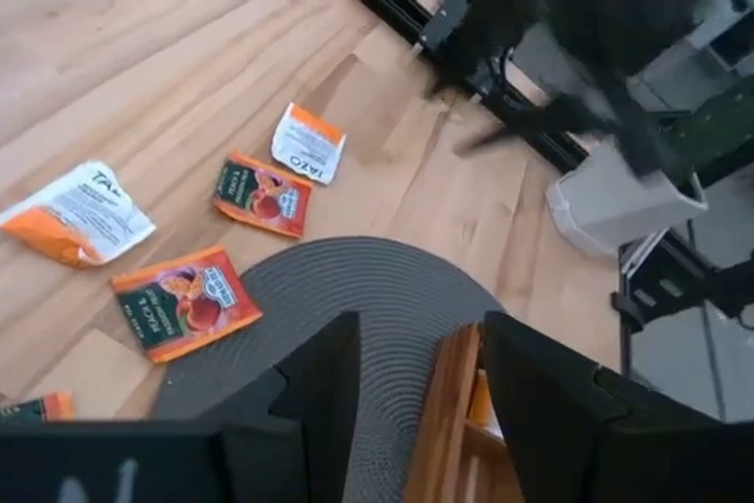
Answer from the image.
Where would the orange tea sachet at (186, 302) land, top or bottom, once the image is given a quarter-turn counterclockwise?
=> bottom
If the gripper must move toward the yellow-orange mango tea sachet at (80, 221), should it shift right or left in this view?
=> left
Which side should I shove the yellow-orange mango tea sachet at (80, 221) from, right or left, so it slides out of the frame across the more distant side edge?
=> left
